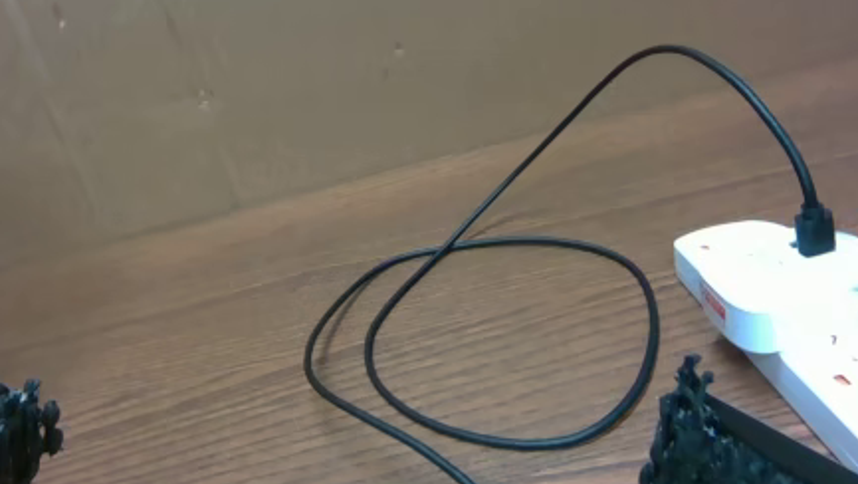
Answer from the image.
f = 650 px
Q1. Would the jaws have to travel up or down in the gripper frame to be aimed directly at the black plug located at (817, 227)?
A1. down

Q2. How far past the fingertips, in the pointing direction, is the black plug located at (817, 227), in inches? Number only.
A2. 8.1

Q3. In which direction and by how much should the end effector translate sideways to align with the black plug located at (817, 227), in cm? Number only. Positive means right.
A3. 22.7

